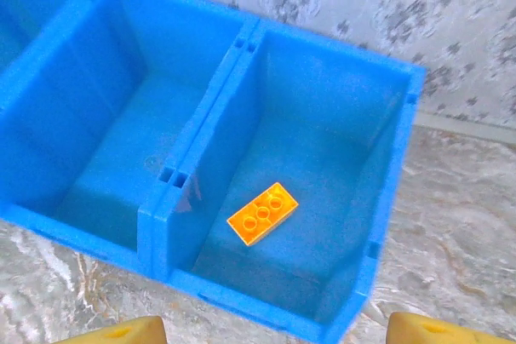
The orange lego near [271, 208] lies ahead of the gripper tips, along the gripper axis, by 21.7 cm.
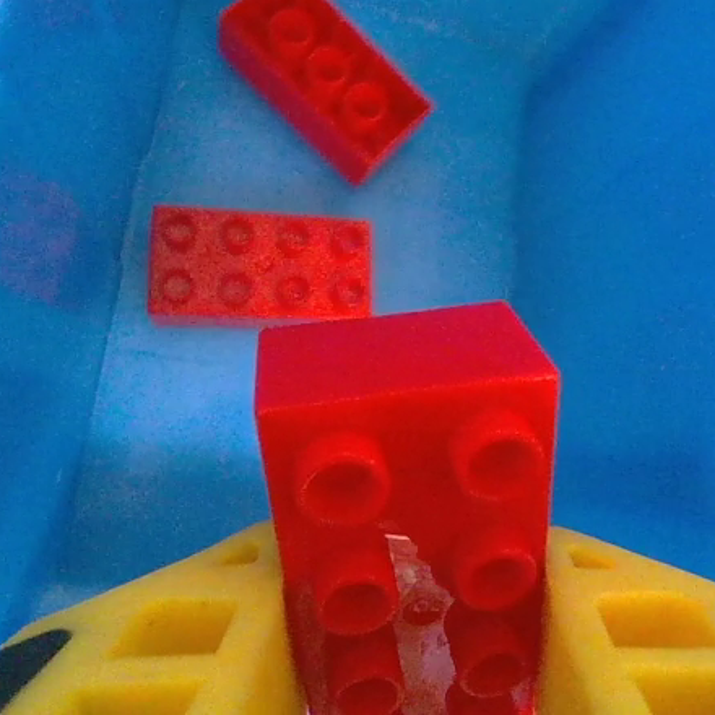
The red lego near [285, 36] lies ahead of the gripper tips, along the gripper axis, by 14.8 cm.
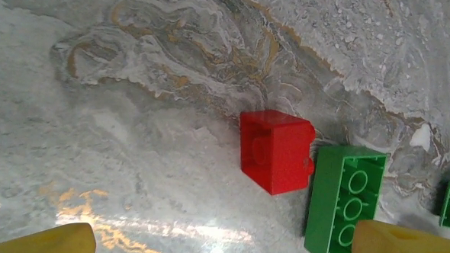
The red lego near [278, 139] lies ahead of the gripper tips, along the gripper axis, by 4.2 cm.
